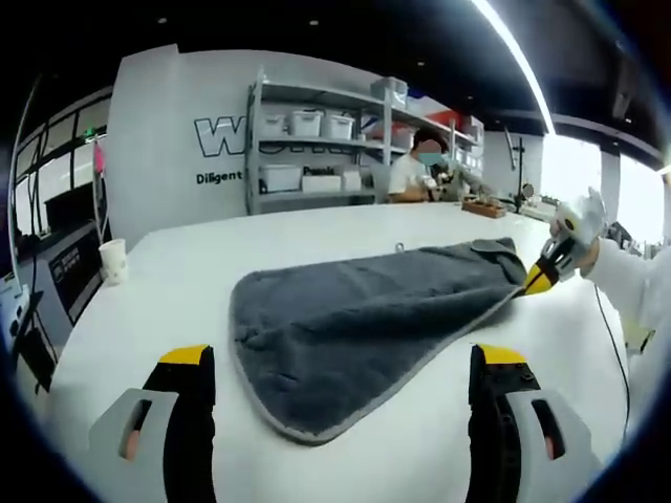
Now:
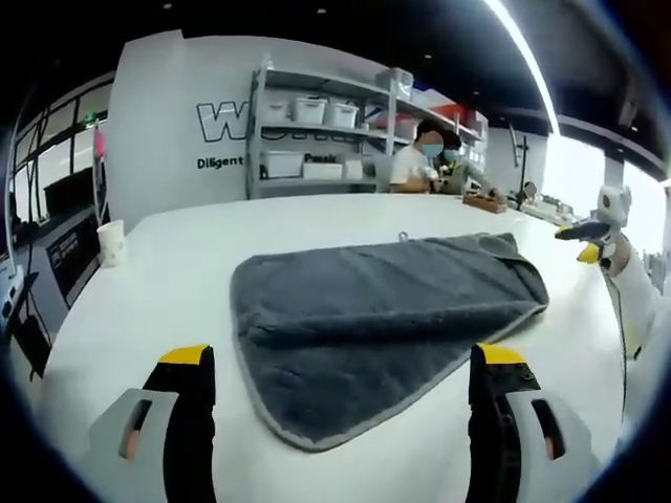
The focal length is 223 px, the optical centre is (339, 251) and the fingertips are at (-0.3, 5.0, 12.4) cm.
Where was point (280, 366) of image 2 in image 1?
[277, 369]
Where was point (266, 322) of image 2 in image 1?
[264, 333]
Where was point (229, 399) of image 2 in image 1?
[228, 405]
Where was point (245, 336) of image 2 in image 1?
[243, 343]
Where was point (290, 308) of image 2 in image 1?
[287, 318]
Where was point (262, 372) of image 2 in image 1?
[260, 375]
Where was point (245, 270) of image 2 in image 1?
[245, 286]
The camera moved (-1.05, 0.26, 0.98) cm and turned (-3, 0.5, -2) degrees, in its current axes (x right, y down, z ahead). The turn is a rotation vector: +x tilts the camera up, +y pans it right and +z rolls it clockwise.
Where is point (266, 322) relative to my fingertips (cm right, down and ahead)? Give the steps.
Match in image 1: (264, 333)
Lens distortion: small
Without the rotation = (264, 333) rotated by (3, -0.5, 2) degrees = (261, 318)
Shift in x = 261 − 266 = -5 px, too small to triangulate
Estimated depth ≈ 20.9 cm
Right of the camera ≈ -7.3 cm
Down from the camera ≈ 7.1 cm
From the fingertips = (right, down, depth) − fingertips = (-7.3, 7.1, 20.9) − (-0.3, 5.0, 12.4) = (-7.0, 2.1, 8.5) cm
Between the fingers? no
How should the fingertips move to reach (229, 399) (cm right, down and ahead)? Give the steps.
Match in image 1: (228, 405)
Lens distortion: too large to triangulate
Estimated depth ≈ 13.6 cm
Right of the camera ≈ -9.0 cm
Down from the camera ≈ 12.2 cm
From the fingertips = (right, down, depth) − fingertips = (-9.0, 12.2, 13.6) − (-0.3, 5.0, 12.4) = (-8.7, 7.2, 1.2) cm
Between the fingers? no
